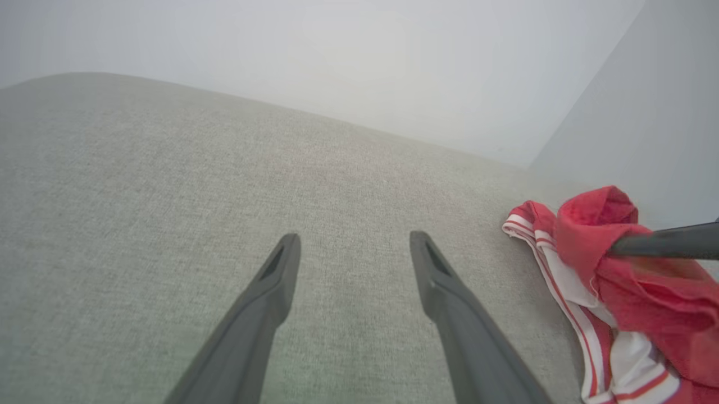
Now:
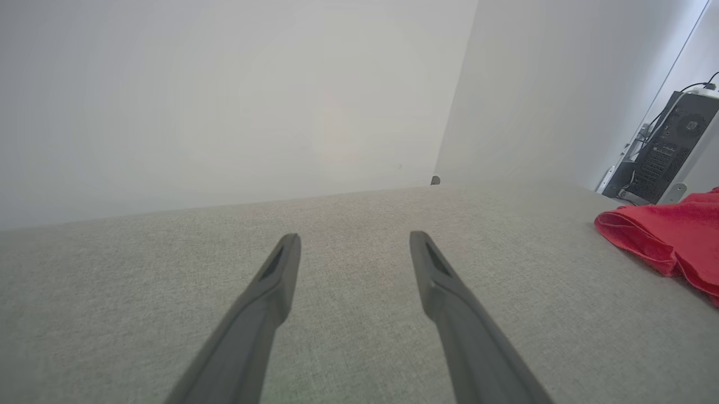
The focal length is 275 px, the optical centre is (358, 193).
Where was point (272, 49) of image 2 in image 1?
[431, 14]
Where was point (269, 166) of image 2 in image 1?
[390, 110]
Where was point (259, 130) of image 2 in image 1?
[394, 78]
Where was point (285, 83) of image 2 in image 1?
[429, 45]
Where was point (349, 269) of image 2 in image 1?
[454, 182]
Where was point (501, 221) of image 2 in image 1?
hidden
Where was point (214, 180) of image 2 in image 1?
[347, 108]
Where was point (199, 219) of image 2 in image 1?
[355, 124]
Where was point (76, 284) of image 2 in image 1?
[293, 132]
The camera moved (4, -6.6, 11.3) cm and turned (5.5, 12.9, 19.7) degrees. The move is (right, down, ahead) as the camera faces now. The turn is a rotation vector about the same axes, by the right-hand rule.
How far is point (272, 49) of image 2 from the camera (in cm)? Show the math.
Match in image 1: (431, 14)
Lens distortion: small
Without the rotation = (431, 14) rotated by (-5.5, -12.9, -19.7) degrees = (311, 48)
Disparity in x = 311 - 272 = 39 px
Pixels from centre = 311 - 358 = -47 px
Depth = (focal length * move right - pixels from centre * move ahead) / disparity = (275 * 4 - (-47) * 11.3) / 39 = (1100 - (-531.1)) / 39 = 1631.1 / 39 = 41.8 cm
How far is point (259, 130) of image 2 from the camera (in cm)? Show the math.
Match in image 1: (394, 78)
Lens distortion: small
Without the rotation = (394, 78) rotated by (-5.5, -12.9, -19.7) degrees = (297, 112)
Disparity in x = 297 - 259 = 38 px
Pixels from centre = 297 - 358 = -61 px
Depth = (focal length * move right - pixels from centre * move ahead) / disparity = (275 * 4 - (-61) * 11.3) / 38 = (1100 - (-689.3)) / 38 = 1789.3 / 38 = 47.1 cm
